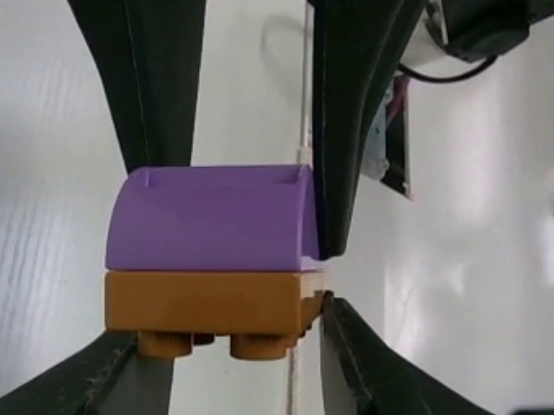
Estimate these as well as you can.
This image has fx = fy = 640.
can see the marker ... N.
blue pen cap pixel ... Not in this picture.
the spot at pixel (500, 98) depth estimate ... 28 inches.
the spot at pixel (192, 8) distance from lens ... 5 inches.
